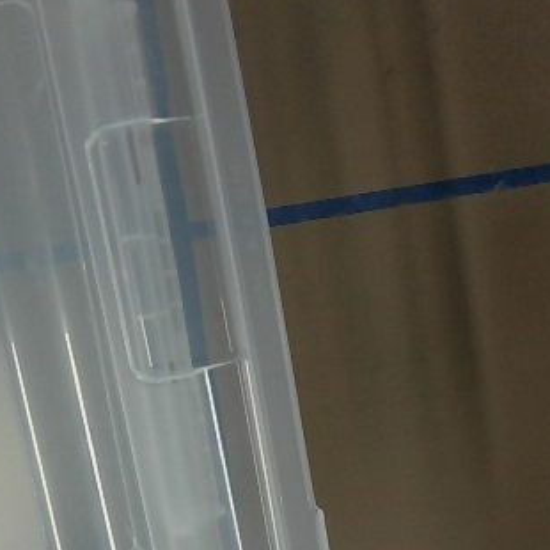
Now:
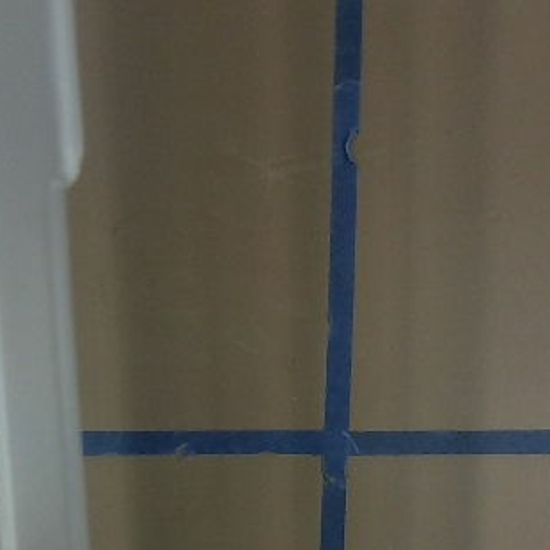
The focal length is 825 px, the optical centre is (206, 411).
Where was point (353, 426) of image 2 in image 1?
out of view
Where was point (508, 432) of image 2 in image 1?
out of view
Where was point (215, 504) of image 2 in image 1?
[528, 225]
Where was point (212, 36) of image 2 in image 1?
out of view
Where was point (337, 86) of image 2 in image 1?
out of view
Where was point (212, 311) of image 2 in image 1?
[511, 78]
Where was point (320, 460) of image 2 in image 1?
out of view
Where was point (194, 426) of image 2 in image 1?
[506, 167]
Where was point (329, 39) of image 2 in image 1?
out of view
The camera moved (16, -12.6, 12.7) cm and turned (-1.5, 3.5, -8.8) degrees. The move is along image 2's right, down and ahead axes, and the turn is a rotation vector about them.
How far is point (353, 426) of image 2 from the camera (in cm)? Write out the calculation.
In image 1: out of view, so can't triangulate
Depth ≈ 33.1 cm
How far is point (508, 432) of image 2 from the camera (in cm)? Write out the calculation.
In image 1: out of view, so can't triangulate
Depth ≈ 33.4 cm
